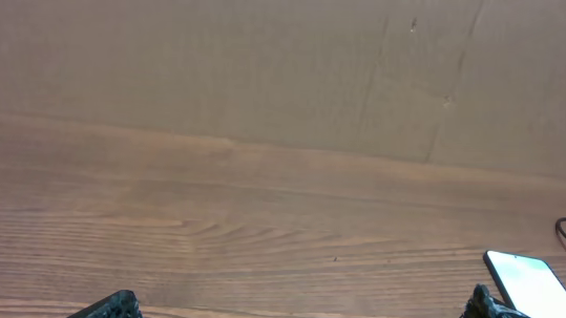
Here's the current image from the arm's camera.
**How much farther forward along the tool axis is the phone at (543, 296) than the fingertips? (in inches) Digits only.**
8.0

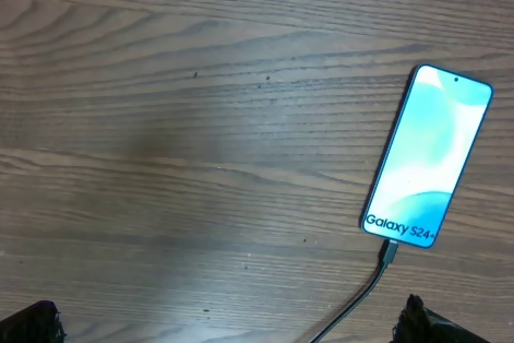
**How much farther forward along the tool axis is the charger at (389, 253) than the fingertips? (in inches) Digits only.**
8.3

